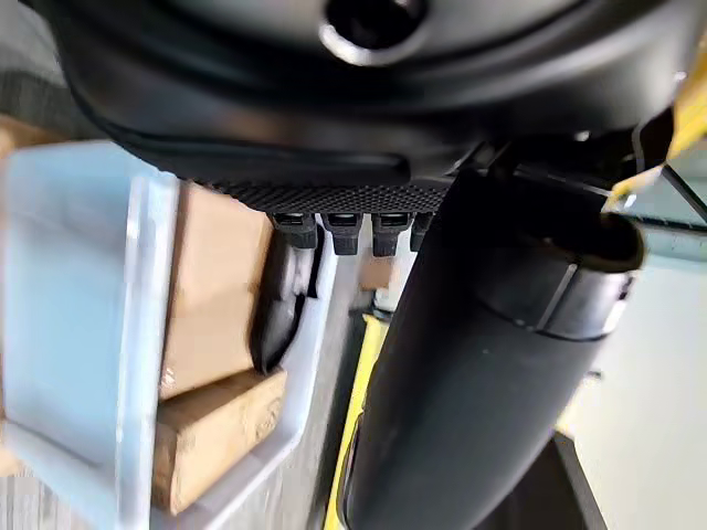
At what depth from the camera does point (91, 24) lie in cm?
3.9

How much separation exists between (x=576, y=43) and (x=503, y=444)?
63 mm

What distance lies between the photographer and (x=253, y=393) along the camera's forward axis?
21.36 inches

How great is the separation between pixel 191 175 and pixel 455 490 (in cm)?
8.3

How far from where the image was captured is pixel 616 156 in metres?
0.049

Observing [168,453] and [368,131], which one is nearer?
[368,131]

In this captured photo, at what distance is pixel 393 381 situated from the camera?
0.067 m

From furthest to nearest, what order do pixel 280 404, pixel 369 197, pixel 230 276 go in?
1. pixel 280 404
2. pixel 230 276
3. pixel 369 197

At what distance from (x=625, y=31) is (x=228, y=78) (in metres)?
0.047

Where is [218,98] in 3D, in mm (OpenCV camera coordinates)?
(-21, -24, 46)

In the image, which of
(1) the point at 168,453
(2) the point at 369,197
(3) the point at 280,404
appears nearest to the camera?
(2) the point at 369,197

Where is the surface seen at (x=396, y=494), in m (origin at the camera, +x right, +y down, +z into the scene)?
(0.006, 0.049, 0.075)

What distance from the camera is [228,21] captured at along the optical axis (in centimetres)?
3.8

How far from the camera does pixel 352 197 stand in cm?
8.8

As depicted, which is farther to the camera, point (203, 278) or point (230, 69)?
point (203, 278)

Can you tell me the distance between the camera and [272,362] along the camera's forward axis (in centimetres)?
59.0

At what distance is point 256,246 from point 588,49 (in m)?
0.527

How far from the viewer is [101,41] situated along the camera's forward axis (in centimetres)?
4.1

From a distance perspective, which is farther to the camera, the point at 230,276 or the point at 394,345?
the point at 230,276

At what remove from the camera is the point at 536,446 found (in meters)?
0.064

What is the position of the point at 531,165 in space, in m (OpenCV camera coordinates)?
(0.024, -0.017, 0.050)

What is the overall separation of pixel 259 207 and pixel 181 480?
1.569 feet
